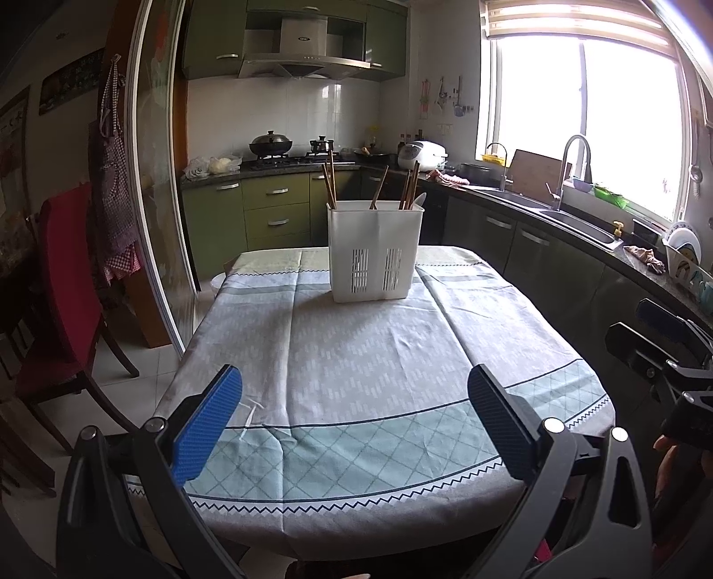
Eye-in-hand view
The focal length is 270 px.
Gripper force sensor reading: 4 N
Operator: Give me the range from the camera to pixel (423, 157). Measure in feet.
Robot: It's roughly 5.1 feet from the lens.
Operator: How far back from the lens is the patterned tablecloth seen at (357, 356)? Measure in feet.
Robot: I'd estimate 1.1 feet.
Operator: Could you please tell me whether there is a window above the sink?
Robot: Yes, there is.
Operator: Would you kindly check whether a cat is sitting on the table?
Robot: No, there is no cat on the table.
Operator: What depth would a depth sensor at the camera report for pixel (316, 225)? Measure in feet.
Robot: Pixel (316, 225) sits about 6.4 feet away.
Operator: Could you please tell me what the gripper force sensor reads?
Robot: 4 N.
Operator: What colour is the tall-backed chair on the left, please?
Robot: Dark red.
